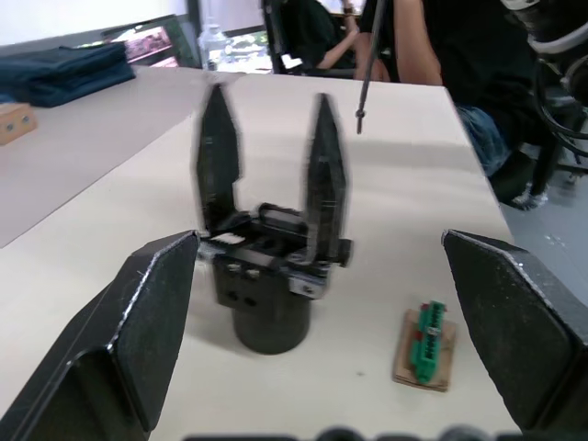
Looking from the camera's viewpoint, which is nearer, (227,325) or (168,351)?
(168,351)

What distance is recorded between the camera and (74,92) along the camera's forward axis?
535mm

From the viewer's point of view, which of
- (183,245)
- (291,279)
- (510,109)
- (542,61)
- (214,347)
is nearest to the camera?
(183,245)

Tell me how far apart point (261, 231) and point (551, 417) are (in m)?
0.146

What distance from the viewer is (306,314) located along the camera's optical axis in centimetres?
20.1

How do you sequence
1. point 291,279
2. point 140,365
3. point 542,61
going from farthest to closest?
point 542,61 → point 291,279 → point 140,365

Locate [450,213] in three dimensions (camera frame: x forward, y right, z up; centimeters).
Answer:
(31.8, 13.8, 0.4)

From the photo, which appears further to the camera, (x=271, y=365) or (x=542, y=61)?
(x=542, y=61)

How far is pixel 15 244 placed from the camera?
11.06 inches

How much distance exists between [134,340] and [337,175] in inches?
4.58

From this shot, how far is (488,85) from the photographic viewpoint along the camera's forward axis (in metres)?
0.900

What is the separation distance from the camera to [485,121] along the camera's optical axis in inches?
35.01

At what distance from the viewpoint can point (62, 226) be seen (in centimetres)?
30.3

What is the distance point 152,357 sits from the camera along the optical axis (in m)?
0.070

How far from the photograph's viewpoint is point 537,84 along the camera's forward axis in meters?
0.335

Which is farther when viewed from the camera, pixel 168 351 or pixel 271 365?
pixel 271 365

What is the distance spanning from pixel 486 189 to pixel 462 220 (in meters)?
0.068

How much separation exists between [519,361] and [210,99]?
13.9 cm

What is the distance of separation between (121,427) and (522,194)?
3.784 ft

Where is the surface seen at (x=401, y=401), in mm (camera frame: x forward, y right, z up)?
(181, 54, -92)

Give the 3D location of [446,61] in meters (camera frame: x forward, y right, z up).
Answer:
(0.863, 0.365, 0.373)

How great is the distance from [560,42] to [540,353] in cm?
30.5

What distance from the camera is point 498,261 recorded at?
77 mm
